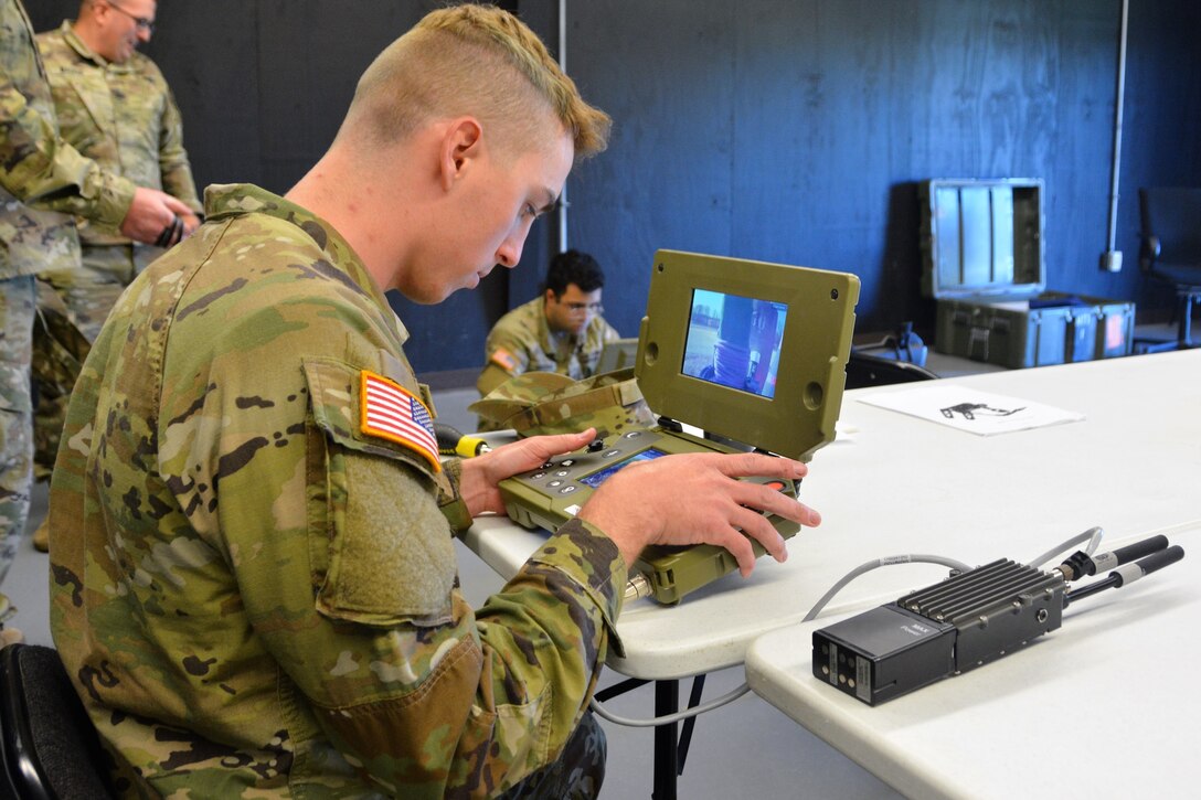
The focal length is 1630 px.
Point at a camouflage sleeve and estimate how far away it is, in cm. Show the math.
Position in the image: (396, 588)
Endpoints: (220, 369), (541, 765)
Size in the image = sqrt((541 - 220)^2 + (765 - 369)^2) = 510 px
Physical size: about 43.1 cm
Depth = focal length * physical size / size in the image = 1630 * 43.1 / 510 = 137.8 cm
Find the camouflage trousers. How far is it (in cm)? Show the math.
Position in the image: (71, 334)
Endpoints: (35, 476), (103, 247)
Size in the image = sqrt((103 - 35)^2 + (476 - 247)^2) = 239 px
Physical size: about 60.9 cm
Depth = focal length * physical size / size in the image = 1630 * 60.9 / 239 = 415.3 cm
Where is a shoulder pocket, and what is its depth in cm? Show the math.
Position in the image: (376, 514)
Endpoints: (328, 361), (407, 622)
Size in the image = sqrt((407 - 328)^2 + (622 - 361)^2) = 273 px
Physical size: about 22.8 cm
Depth = focal length * physical size / size in the image = 1630 * 22.8 / 273 = 136.1 cm
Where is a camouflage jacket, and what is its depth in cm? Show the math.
Position in the image: (295, 542)
Endpoints: (136, 283), (444, 791)
Size in the image = sqrt((444 - 136)^2 + (791 - 283)^2) = 594 px
Physical size: about 51.8 cm
Depth = focal length * physical size / size in the image = 1630 * 51.8 / 594 = 142.1 cm
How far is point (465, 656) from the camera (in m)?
1.412
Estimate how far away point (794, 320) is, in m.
1.812
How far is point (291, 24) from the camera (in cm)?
531.7
